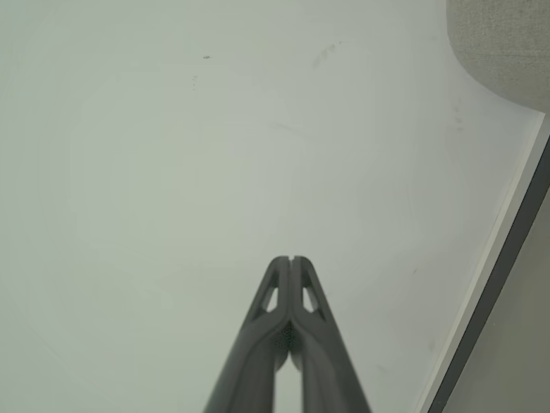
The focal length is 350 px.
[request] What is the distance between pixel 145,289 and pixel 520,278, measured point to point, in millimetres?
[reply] Approx. 729 mm
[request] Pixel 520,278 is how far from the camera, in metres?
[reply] Approx. 0.624 m
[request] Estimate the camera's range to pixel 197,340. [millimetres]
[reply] Approx. 700 mm
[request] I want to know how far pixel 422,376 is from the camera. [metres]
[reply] Approx. 0.734 m
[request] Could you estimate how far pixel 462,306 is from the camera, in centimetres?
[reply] Approx. 66.1 cm
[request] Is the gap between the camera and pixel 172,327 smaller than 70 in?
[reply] Yep
